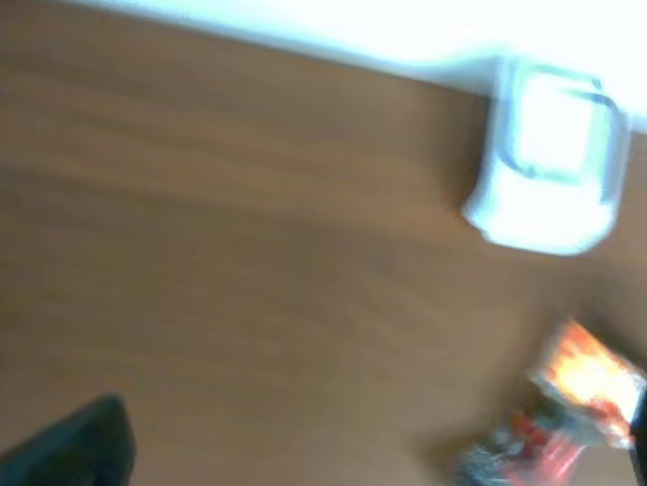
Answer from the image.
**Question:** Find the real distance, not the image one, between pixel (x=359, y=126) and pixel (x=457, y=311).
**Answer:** 18 centimeters

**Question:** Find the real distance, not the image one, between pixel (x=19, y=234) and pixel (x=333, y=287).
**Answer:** 23 centimeters

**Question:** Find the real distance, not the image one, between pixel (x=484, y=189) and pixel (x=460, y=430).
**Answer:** 19 centimeters

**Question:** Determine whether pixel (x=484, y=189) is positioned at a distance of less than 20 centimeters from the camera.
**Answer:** no

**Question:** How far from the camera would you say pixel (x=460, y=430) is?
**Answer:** 41 centimeters

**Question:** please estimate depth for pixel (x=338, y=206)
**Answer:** 45 centimeters

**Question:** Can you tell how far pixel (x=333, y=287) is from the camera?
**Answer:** 43 centimeters

